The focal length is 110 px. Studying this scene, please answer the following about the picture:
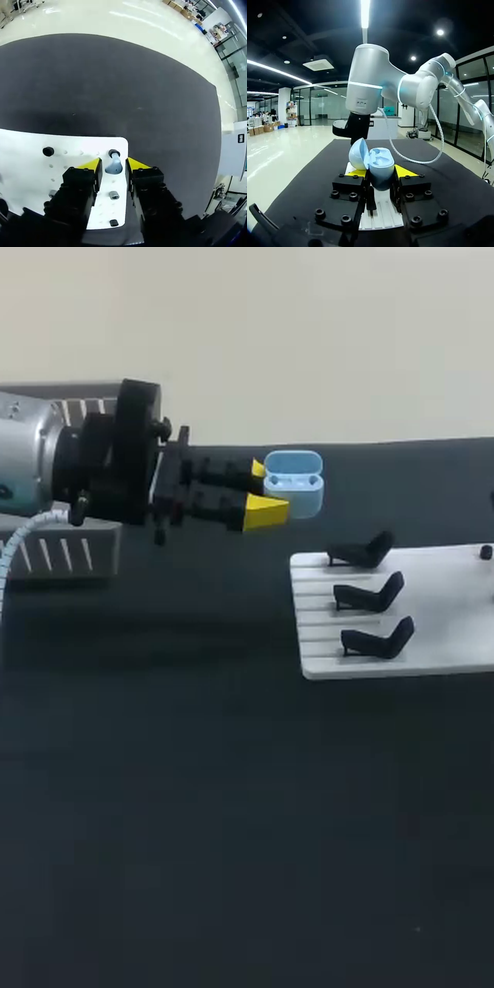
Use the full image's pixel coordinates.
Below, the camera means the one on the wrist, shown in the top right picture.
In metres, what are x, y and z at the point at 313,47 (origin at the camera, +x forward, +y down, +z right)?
(2.204, -2.124, -1.705)

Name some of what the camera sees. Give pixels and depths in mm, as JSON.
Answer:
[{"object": "case", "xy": [381, 175], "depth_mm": 99}]

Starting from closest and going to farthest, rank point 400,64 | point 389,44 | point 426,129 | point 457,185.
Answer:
point 457,185 → point 389,44 → point 426,129 → point 400,64

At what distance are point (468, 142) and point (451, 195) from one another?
2.583 m

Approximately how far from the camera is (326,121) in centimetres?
501.5

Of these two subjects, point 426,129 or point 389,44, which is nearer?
point 389,44

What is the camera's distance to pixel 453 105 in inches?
92.22

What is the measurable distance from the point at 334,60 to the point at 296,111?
3.405 metres

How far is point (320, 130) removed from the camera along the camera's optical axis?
13.072 ft

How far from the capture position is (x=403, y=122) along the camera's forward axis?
4563mm

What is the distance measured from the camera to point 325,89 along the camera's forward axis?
497.2 cm

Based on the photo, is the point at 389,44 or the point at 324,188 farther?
the point at 389,44

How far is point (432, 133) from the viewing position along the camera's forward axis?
128.49 inches

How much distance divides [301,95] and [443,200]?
653.7cm

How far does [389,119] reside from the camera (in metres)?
2.658

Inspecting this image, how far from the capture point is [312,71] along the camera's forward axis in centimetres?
376.3

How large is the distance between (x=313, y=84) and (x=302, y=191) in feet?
19.385

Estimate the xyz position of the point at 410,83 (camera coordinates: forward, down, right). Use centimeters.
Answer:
(25.6, -10.7, 10.3)
